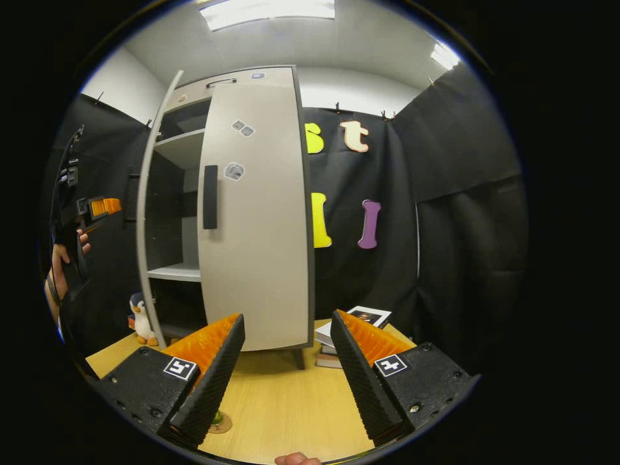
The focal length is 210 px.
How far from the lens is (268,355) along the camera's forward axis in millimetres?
580

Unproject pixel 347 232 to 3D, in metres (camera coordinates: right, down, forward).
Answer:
(0.197, -0.002, 1.050)

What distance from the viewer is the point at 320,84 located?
44.66 inches

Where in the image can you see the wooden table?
(281, 400)

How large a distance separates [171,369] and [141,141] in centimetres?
156.5

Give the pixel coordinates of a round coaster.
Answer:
[225,426]

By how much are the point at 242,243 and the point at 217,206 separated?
100 millimetres

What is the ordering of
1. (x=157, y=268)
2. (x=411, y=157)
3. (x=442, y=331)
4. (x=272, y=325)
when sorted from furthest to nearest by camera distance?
(x=411, y=157), (x=442, y=331), (x=157, y=268), (x=272, y=325)

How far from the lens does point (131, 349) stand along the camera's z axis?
44.0cm

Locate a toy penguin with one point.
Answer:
(144,320)

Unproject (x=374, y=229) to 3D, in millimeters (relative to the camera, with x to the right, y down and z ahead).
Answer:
(360, -19, 1106)

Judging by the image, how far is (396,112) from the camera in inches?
48.27

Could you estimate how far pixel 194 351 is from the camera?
79mm

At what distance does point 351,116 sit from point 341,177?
52.5 cm

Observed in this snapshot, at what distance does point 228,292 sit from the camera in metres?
0.390

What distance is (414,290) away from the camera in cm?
121.5

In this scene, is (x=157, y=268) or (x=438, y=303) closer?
(x=157, y=268)

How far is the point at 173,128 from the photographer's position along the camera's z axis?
54.4 centimetres

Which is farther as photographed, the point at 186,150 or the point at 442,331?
the point at 442,331

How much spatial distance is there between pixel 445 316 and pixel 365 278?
2.013ft
